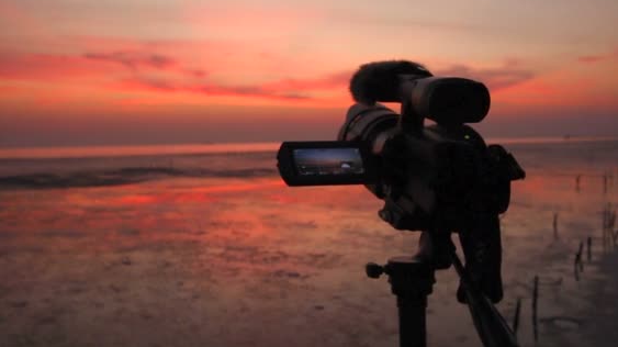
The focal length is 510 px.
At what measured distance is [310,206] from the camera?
22.0 m

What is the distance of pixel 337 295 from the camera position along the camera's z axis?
31.6 ft

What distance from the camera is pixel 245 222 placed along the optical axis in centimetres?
1816

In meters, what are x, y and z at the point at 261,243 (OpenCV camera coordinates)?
(-1.32, 1.95, 14.39)

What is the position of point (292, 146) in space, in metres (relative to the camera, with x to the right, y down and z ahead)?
(-0.04, -0.07, 1.35)

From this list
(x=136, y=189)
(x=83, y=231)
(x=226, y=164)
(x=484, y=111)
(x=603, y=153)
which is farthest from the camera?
(x=603, y=153)

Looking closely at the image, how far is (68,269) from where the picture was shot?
38.1ft

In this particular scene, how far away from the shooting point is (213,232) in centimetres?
1632

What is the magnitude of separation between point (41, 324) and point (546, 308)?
841 centimetres

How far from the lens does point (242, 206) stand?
73.7 ft

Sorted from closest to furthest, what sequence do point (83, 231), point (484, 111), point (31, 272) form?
point (484, 111) → point (31, 272) → point (83, 231)

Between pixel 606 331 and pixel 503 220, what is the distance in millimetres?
9976

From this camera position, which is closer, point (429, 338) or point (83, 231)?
point (429, 338)

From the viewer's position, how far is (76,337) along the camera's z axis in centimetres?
784

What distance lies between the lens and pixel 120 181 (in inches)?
1390

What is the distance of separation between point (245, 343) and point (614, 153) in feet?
259

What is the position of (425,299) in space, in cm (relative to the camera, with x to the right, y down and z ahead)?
(33, 36, 145)

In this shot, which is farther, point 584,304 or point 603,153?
point 603,153

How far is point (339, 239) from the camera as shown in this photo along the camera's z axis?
14597mm

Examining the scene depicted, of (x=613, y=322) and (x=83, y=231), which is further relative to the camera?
(x=83, y=231)

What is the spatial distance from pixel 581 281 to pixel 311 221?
9.66 meters

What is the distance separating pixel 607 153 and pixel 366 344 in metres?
78.8

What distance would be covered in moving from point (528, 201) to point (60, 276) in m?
19.0
